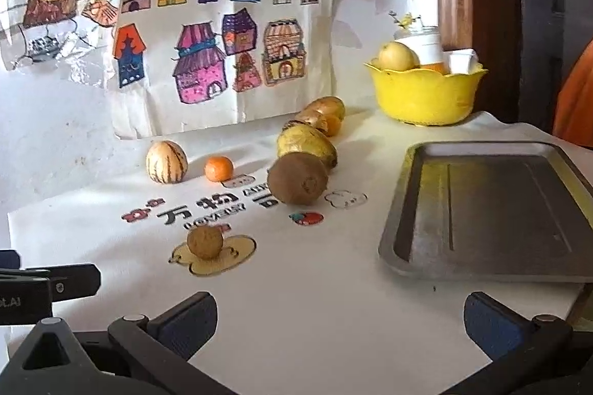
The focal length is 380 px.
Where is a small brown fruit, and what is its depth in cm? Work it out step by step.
Pixel: (203, 242)
Opposite edges: (204, 225), (204, 259)
Size in the image = 259 - 225 = 34 px
Actual size ≈ 2.6 cm
Distance from the camera = focal length · actual size / size in the image = 380 · 2.6 / 34 = 29.1 cm
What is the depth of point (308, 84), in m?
0.604
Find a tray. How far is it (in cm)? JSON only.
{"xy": [476, 209], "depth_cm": 34.4}
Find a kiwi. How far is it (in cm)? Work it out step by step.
Pixel: (297, 177)
Opposite edges: (267, 178), (327, 178)
Size in the image = 327 - 267 = 60 px
Actual size ≈ 5.6 cm
Distance from the camera = focal length · actual size / size in the image = 380 · 5.6 / 60 = 35.5 cm
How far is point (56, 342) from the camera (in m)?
0.067
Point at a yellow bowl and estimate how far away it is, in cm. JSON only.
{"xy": [422, 96], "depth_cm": 56.4}
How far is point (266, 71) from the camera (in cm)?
54.4
